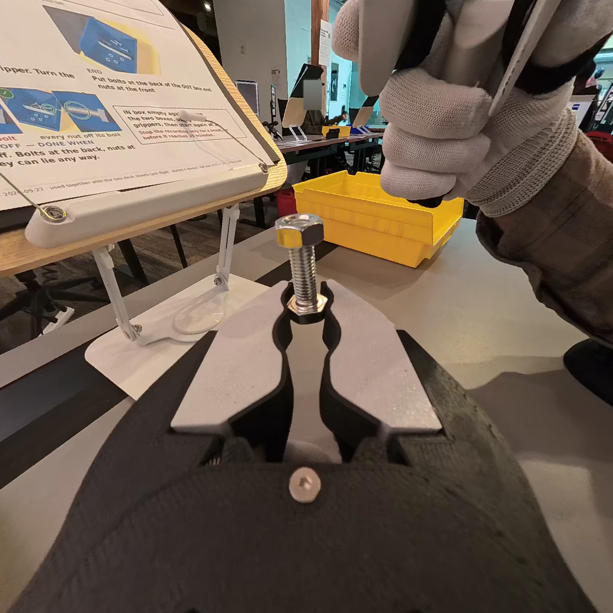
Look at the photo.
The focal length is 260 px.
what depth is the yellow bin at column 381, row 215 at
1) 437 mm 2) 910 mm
1
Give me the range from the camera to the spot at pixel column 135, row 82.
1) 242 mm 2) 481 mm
1
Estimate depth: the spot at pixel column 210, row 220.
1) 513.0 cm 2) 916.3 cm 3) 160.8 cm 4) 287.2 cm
4
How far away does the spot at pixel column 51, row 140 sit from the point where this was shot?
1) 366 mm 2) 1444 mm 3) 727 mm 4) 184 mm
4
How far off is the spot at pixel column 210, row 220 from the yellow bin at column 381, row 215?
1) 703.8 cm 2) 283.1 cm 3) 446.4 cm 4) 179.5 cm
2
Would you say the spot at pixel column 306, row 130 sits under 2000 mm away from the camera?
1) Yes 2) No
2
